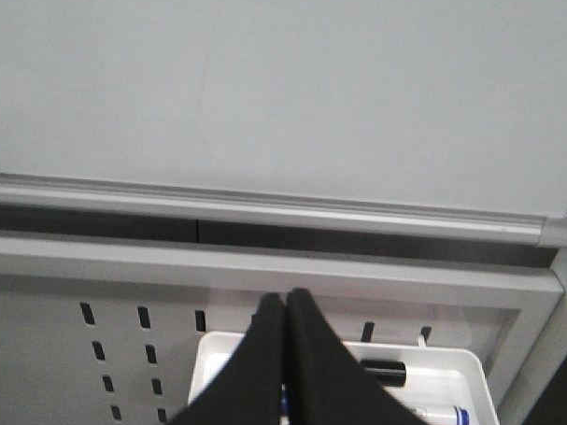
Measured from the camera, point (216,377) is 3.1 inches away.
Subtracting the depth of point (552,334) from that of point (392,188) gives -2.1 inches.
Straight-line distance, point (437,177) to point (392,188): 0.9 inches.
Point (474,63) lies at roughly 8.1 inches from the camera.
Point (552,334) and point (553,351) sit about 0.5 inches from each other.
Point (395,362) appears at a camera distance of 13.2 inches.
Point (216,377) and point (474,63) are 7.4 inches apart.
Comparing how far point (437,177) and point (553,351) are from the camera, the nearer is point (437,177).
